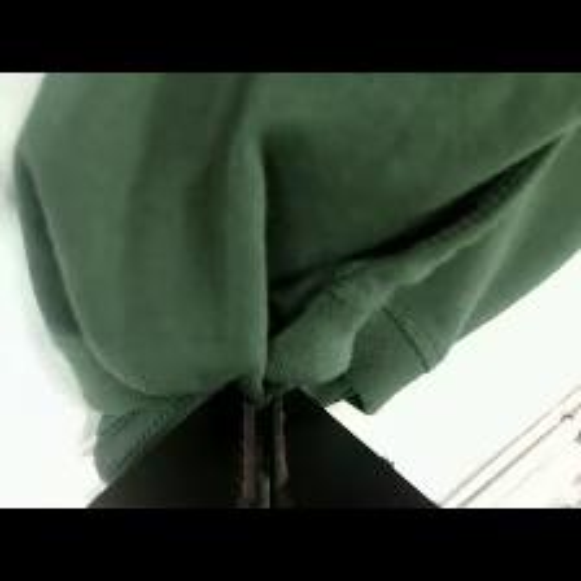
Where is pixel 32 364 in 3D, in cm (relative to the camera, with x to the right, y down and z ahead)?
(-5.5, 1.5, 14.4)

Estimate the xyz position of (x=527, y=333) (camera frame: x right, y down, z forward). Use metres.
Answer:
(0.107, 0.014, 0.260)

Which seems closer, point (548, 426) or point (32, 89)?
point (32, 89)

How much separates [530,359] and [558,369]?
1.30 inches

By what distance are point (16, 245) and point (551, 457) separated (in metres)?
0.316

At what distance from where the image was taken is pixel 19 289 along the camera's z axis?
0.132 m

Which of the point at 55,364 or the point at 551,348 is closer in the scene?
the point at 55,364

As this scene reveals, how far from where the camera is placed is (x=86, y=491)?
17.5 cm

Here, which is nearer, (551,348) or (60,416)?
(60,416)

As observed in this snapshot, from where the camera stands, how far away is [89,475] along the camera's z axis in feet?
0.564

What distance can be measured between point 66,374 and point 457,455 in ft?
0.667

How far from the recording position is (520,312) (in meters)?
0.246

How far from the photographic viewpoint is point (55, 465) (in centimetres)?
16.4

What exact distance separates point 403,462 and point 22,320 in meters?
0.181

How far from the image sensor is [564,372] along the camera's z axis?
30.3 cm

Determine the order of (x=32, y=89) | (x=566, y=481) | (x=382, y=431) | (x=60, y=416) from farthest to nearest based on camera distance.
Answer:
(x=566, y=481)
(x=382, y=431)
(x=60, y=416)
(x=32, y=89)

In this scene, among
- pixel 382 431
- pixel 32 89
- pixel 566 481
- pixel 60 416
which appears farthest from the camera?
pixel 566 481

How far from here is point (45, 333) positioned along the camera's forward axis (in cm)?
14.1

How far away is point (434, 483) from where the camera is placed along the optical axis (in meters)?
0.293

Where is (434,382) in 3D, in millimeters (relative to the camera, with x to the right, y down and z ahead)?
(64, 32, 242)

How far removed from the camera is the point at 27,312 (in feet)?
0.447

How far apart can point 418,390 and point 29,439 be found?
14.4cm

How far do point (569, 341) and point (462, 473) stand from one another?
8.1cm
